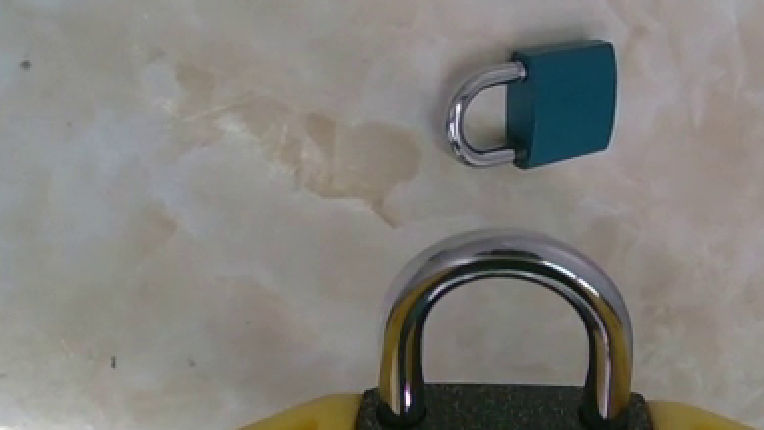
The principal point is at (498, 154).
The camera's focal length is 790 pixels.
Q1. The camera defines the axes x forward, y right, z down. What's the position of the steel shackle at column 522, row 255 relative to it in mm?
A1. 84, 3, 11

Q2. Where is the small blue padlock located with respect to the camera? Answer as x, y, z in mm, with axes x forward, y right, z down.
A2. 243, 20, -21

